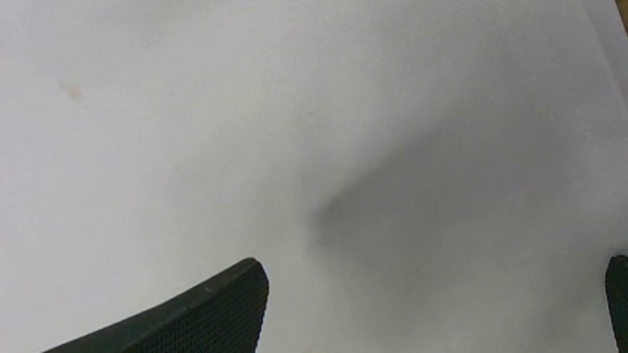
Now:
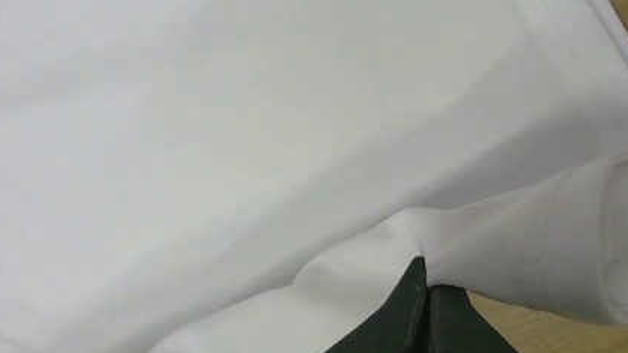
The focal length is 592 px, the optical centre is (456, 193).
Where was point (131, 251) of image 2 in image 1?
out of view
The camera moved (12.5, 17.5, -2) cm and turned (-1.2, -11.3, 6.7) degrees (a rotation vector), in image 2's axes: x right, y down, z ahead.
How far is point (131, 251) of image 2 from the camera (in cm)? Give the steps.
Match in image 1: out of view, so can't triangulate
Depth ≈ 27.9 cm
